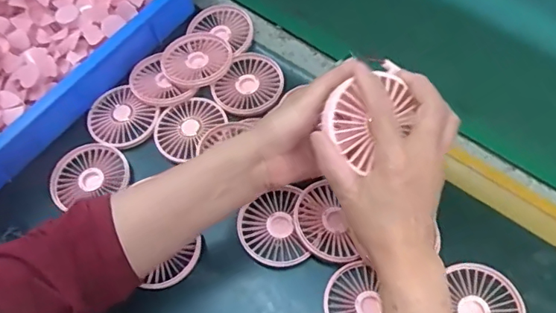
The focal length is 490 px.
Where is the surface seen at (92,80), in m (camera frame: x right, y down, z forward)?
(-0.224, -0.091, 0.595)

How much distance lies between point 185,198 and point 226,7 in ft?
1.161

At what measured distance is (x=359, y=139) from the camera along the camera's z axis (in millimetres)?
396

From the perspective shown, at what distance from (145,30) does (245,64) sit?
0.133 m

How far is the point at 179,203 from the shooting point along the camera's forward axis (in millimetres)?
423

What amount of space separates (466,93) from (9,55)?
0.596 meters

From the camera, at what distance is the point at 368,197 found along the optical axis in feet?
1.230

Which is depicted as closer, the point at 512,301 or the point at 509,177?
the point at 512,301

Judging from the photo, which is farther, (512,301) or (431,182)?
(512,301)

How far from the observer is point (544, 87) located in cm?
62.4

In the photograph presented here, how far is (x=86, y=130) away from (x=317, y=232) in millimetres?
328

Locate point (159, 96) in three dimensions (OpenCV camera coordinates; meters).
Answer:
(-0.147, -0.075, 0.614)

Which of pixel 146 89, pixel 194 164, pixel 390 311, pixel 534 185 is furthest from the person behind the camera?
pixel 146 89

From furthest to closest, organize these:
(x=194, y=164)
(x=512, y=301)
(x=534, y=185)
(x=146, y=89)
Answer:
(x=146, y=89)
(x=534, y=185)
(x=512, y=301)
(x=194, y=164)

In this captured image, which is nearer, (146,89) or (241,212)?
(241,212)

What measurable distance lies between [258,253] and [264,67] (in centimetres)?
24.9

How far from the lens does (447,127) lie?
393 millimetres

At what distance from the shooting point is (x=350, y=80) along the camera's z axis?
0.403m

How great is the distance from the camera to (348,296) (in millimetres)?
489

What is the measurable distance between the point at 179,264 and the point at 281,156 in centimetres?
18.5

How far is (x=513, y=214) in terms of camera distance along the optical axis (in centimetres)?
51.4

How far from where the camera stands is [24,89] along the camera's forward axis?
62.2 cm

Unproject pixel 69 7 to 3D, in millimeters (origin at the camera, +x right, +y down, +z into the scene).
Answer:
(-283, -202, 671)
